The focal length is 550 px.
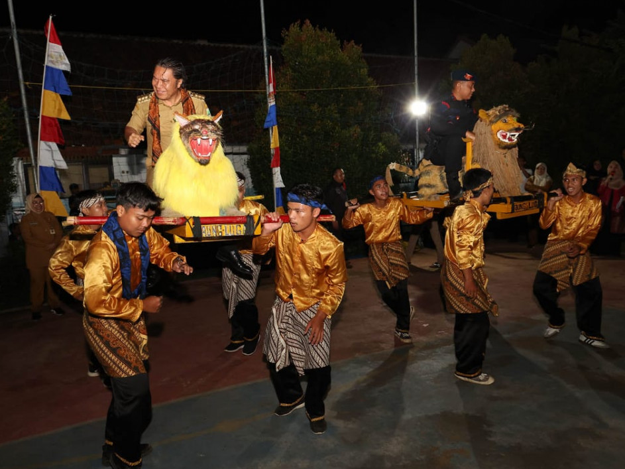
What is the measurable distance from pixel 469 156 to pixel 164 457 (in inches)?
141

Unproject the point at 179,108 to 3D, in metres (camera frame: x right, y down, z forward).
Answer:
(-1.05, -1.00, 4.30)

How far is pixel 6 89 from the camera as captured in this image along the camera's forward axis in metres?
14.7

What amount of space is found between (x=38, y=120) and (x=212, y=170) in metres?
11.8

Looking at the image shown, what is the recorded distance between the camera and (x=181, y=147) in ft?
12.4

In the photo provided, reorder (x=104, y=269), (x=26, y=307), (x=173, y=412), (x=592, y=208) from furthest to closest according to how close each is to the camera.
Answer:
1. (x=26, y=307)
2. (x=592, y=208)
3. (x=173, y=412)
4. (x=104, y=269)

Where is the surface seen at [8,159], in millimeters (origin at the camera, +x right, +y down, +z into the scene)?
(-5552, -1368, 9778)

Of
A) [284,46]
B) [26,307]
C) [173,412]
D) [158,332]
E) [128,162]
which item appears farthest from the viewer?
[128,162]

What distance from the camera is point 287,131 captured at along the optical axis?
474 inches

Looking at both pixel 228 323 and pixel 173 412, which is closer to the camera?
pixel 173 412

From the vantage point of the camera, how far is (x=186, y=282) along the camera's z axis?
10104 millimetres

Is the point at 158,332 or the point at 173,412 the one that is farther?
the point at 158,332

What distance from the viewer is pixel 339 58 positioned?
12029 millimetres

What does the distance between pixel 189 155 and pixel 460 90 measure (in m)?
2.76

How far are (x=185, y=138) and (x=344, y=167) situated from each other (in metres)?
8.69

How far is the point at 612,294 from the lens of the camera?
7852 mm

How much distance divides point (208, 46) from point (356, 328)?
607 inches

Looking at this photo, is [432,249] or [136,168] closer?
[432,249]

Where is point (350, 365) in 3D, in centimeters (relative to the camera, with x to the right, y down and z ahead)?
(37, 128, 545)

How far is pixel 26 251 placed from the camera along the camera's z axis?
7.40m

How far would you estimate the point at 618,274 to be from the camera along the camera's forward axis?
9.07 meters

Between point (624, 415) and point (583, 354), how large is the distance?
1.35 m

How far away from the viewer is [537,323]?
21.7 feet
